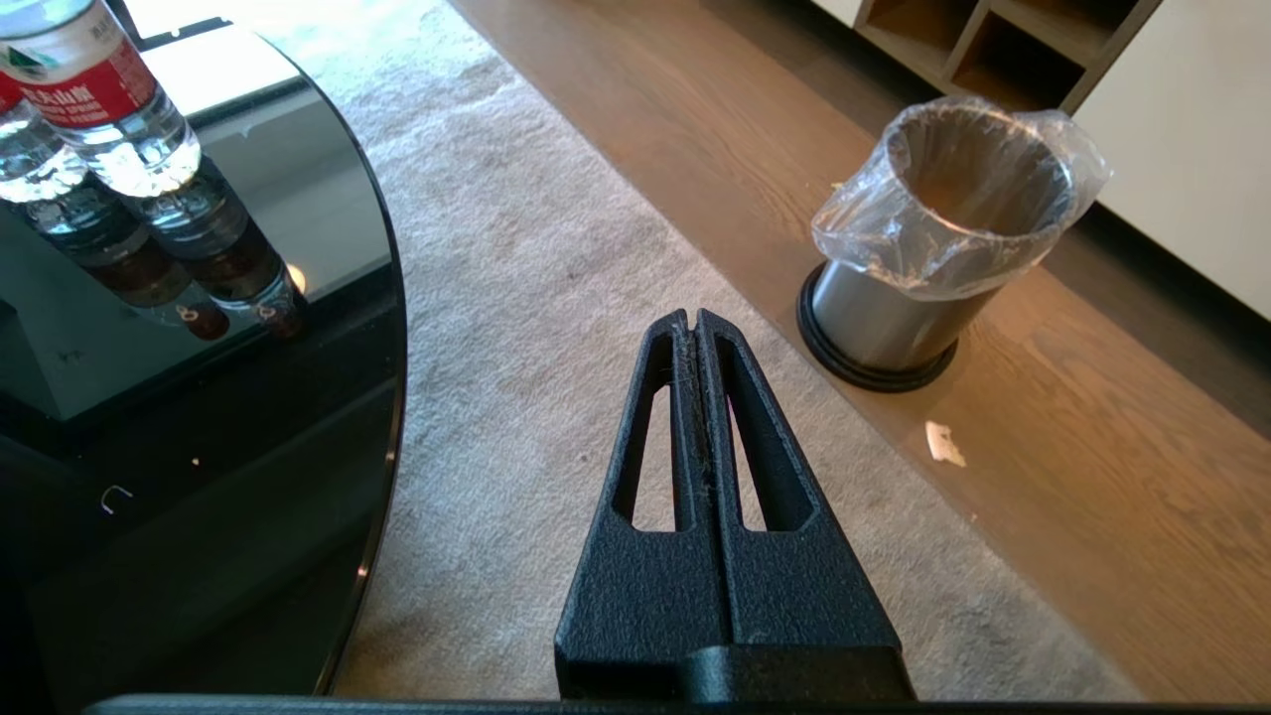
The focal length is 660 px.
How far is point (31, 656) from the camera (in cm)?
29.5
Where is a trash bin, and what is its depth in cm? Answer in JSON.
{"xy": [977, 182], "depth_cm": 75.8}
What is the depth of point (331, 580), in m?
0.314
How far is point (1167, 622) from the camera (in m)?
0.756
